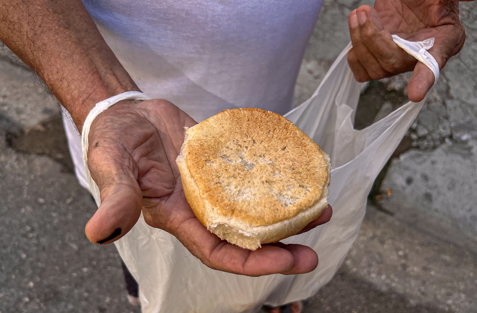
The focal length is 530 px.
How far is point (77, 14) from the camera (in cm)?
34.6
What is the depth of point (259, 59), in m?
0.38
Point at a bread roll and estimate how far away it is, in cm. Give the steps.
Position in the image: (252, 177)
Endpoints: (180, 149), (327, 204)
Size in pixels = sqrt((327 - 180)**2 + (204 - 149)**2) = 157 px
Real size ~ 9.5 cm
Distance = focal length * real size / size in pixels = 530 * 9.5 / 157 = 32.1 cm
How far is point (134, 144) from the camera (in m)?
0.31
